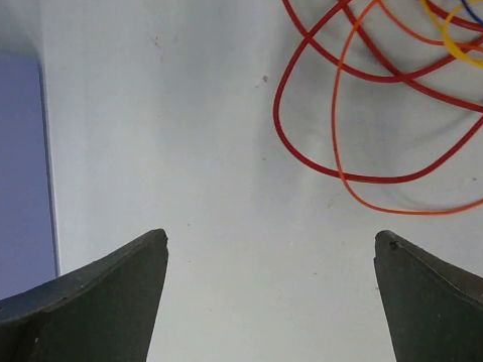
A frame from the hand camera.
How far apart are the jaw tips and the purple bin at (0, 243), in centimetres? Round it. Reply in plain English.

Straight-line range from the fingertips to the purple bin at (0, 243): 21 centimetres.

